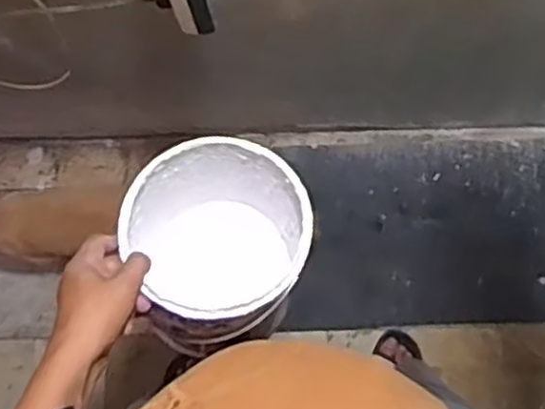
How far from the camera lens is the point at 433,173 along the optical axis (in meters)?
1.575

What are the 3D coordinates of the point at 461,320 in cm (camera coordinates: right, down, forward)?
(39.7, 23.6, 156.1)

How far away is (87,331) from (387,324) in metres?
1.004

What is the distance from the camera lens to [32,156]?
1677 millimetres

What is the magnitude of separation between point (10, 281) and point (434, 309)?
0.934m

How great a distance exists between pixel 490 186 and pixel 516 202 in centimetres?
6.6

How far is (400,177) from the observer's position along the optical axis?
5.182 feet

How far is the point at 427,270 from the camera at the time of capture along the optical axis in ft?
5.129

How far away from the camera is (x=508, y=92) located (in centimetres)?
149.7

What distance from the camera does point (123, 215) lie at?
73.8 centimetres

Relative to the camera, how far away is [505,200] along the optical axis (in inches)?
61.86

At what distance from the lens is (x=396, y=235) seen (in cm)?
156.8

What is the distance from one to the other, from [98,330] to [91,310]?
1.8 cm

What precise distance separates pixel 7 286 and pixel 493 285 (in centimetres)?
106.0

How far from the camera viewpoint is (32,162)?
1681mm

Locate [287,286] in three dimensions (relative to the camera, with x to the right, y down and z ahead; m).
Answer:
(0.015, 0.075, 0.713)

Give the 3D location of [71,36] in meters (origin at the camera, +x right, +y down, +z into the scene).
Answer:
(-0.295, -0.249, 1.057)
